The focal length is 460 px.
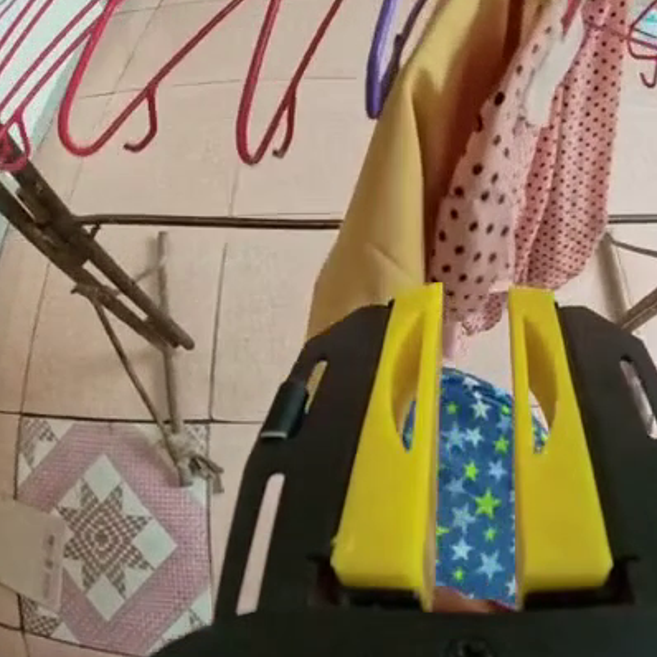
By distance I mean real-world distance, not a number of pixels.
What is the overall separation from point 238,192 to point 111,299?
2.157ft

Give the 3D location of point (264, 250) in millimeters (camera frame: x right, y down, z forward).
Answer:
(-210, -247, 1503)

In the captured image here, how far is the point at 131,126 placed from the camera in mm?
1744

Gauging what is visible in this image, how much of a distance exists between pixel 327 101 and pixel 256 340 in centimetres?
96.2

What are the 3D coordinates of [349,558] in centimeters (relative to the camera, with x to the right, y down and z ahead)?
(0.2, 3.5, 6.7)

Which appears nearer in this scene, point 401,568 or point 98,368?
point 401,568

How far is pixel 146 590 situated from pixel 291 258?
110.3 centimetres

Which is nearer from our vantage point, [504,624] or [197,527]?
[504,624]

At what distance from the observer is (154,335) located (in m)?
1.307

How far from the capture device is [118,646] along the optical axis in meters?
1.192

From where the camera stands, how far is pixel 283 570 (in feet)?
0.225

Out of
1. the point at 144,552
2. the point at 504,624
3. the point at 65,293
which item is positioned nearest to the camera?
the point at 504,624

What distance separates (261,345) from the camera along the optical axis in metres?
1.415

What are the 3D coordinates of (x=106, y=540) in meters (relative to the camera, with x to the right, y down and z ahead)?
(-0.711, 0.627, 1.299)

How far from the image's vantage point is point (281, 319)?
4.693 feet

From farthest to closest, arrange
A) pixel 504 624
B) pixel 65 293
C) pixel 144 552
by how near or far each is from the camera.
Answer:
1. pixel 65 293
2. pixel 144 552
3. pixel 504 624

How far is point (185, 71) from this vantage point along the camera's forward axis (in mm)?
1829

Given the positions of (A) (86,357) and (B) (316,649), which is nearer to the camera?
(B) (316,649)

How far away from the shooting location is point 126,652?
1.184 metres

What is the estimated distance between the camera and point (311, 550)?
0.069 meters

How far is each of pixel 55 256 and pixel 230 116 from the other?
1.073 m

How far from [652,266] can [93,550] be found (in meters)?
2.137

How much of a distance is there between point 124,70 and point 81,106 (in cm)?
25.4
